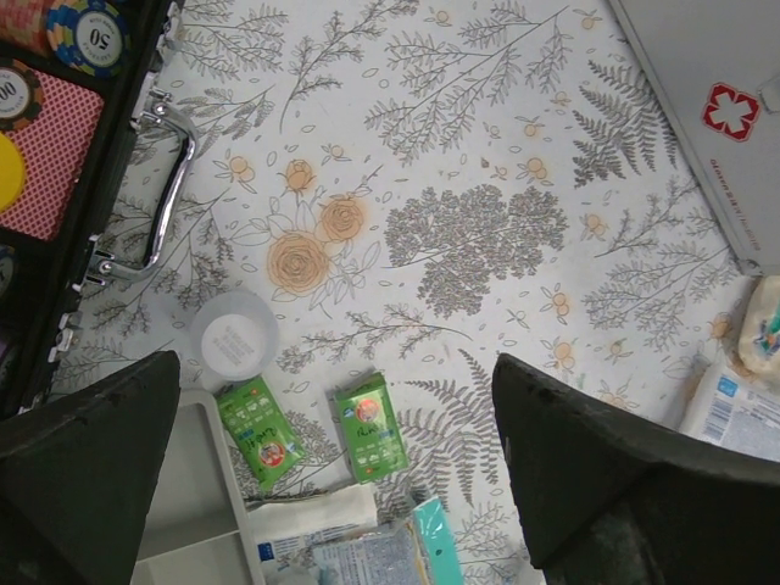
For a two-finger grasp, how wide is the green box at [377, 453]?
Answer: around 1.3 inches
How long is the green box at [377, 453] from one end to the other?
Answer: around 2.3 inches
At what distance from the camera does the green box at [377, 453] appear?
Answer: around 13.2 inches
